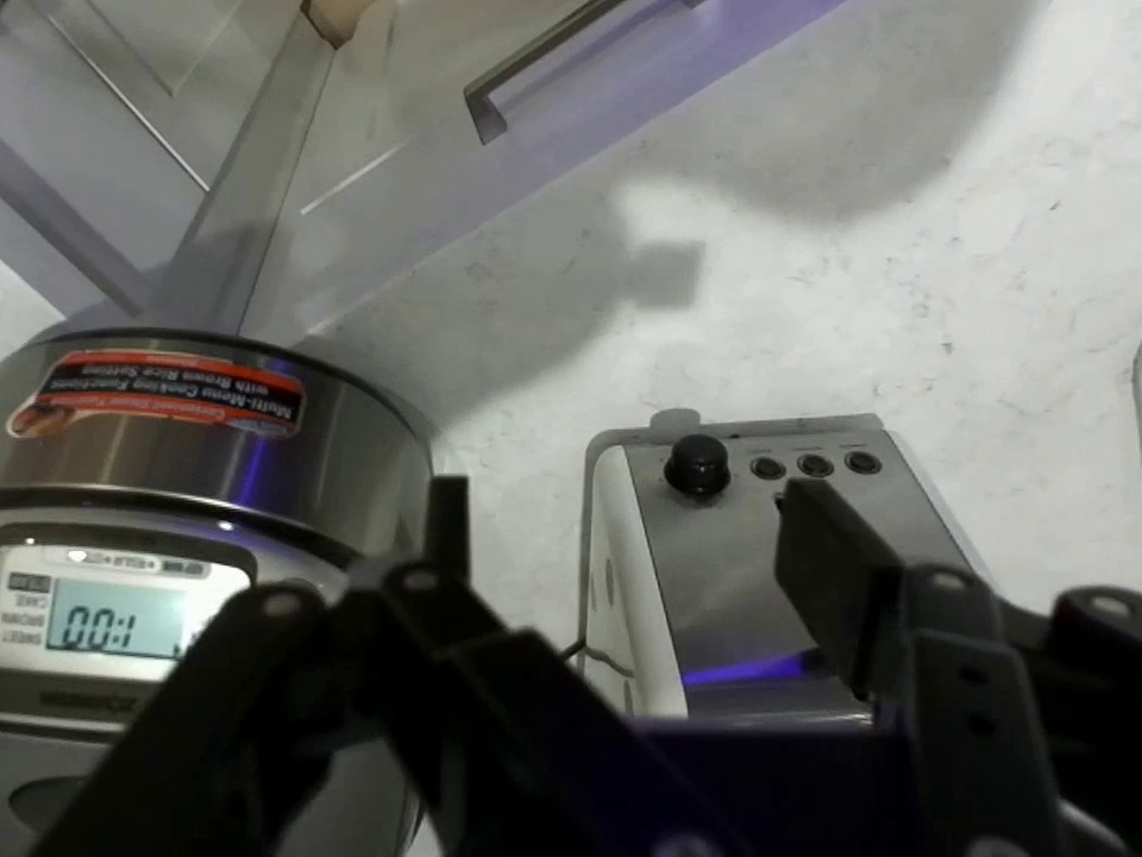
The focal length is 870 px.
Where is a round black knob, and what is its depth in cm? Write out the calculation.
Location: (698, 477)
Edges: (665, 465), (727, 465)
Size in the image = 727 - 665 = 62 px
Real size ~ 2.8 cm
Distance = focal length * real size / size in the image = 870 * 2.8 / 62 = 39.3 cm
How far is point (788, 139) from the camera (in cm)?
36.2
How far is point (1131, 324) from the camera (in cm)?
42.3
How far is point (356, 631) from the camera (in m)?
0.119
